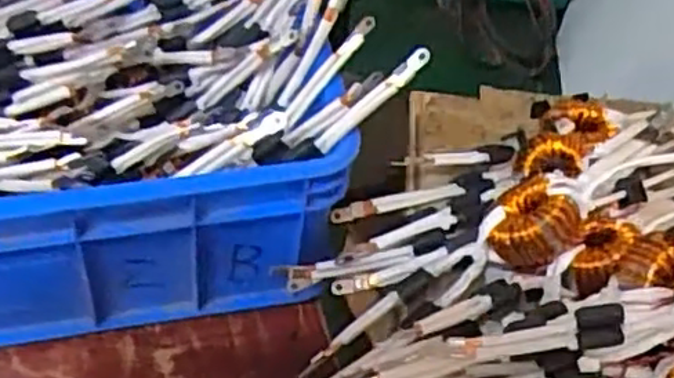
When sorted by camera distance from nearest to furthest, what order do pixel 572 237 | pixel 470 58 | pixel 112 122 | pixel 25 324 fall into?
pixel 572 237, pixel 25 324, pixel 112 122, pixel 470 58

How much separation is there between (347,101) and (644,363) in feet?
1.04

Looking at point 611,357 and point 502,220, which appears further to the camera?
point 502,220

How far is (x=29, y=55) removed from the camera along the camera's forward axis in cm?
82.8

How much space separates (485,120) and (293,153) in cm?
27.6

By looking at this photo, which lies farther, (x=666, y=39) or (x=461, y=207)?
(x=666, y=39)

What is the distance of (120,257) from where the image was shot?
2.386ft

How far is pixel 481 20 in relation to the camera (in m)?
2.16

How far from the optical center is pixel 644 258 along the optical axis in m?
0.62

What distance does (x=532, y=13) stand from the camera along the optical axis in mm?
2054

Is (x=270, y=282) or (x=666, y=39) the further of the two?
(x=666, y=39)

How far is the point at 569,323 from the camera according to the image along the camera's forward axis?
570 millimetres

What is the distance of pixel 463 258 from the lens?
2.290ft

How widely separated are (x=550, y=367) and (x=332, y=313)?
12.01 inches

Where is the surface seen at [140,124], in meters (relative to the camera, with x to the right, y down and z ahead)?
(-0.197, -0.064, 0.832)

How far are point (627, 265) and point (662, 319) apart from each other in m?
0.06

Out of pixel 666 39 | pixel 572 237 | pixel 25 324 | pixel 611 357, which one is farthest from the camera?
pixel 666 39

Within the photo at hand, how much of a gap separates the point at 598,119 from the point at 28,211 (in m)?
0.56

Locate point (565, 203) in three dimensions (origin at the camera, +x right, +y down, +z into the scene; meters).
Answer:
(0.185, 0.012, 0.661)

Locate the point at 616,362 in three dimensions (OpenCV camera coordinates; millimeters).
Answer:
(205, 127, 594)

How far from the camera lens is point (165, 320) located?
2.621ft

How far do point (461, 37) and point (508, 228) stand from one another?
1619 millimetres

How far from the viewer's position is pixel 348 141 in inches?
27.47
